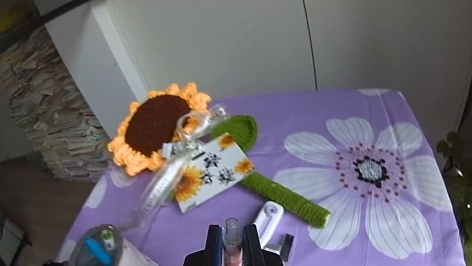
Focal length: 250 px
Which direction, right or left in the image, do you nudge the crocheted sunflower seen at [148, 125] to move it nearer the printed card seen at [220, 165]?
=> Right
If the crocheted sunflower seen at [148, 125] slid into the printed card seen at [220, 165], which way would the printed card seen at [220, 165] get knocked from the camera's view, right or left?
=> Right
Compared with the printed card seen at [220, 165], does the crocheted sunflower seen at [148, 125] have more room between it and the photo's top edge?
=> No
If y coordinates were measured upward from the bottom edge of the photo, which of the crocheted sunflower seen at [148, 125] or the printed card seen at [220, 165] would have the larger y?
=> The crocheted sunflower
